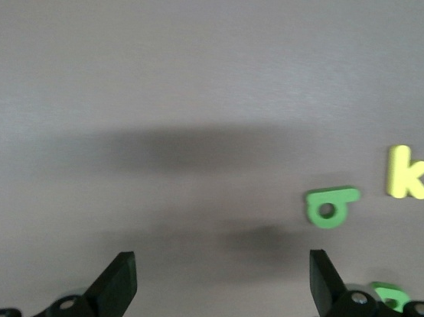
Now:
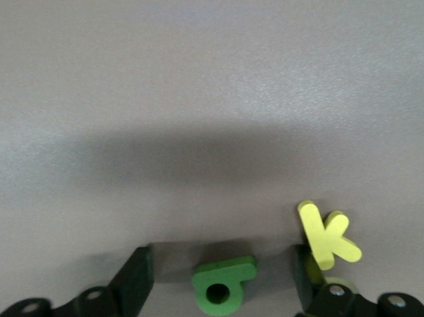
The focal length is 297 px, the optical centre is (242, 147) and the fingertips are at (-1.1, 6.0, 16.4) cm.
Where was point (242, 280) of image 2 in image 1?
[346, 201]
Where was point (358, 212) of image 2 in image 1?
out of view
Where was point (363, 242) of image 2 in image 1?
out of view
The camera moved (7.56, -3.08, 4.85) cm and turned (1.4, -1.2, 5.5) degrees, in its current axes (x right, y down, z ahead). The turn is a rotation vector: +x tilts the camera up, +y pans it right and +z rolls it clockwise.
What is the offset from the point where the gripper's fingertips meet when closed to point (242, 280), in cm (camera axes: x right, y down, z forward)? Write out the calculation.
Same point in image 1: (346, 201)
Lens distortion: small
Without the rotation = (346, 201) rotated by (-1.4, 1.2, -5.5) degrees = (359, 198)
Parallax in x = 359 − 242 = 117 px
Pixels from centre = 359 − 242 = 117 px
Depth = (focal length × move right − pixels from centre × move ahead) ÷ parallax = (297 × 7.56 − 117 × 4.85) ÷ 117 = (2245.32 − 567.45) ÷ 117 = 1677.87 ÷ 117 = 14.3 cm
Right of the camera = (x − centre x) × depth ÷ focal length = (242 − 242) × 14.3 ÷ 297 = 0.0 cm
Down from the camera = (y − centre y) × depth ÷ focal length = (280 − 147) × 14.3 ÷ 297 = 6.4 cm
Offset = (right, down, depth) − fingertips = (0.0, 6.4, 14.3) − (-1.1, 6.0, 16.4) = (1.1, 0.4, -2.1) cm
Between the fingers? yes
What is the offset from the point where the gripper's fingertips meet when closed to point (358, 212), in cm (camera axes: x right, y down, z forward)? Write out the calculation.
Same point in image 1: out of view, so can't triangulate
Depth by eye ≈ 14.6 cm
Right of the camera = (x − centre x) × depth ÷ focal length = (358 − 242) × 14.6 ÷ 297 = 5.7 cm
Down from the camera = (y − centre y) × depth ÷ focal length = (212 − 147) × 14.6 ÷ 297 = 3.2 cm
Offset = (right, down, depth) − fingertips = (5.7, 3.2, 14.6) − (-1.1, 6.0, 16.4) = (6.8, -2.8, -1.8) cm
Between the fingers? no
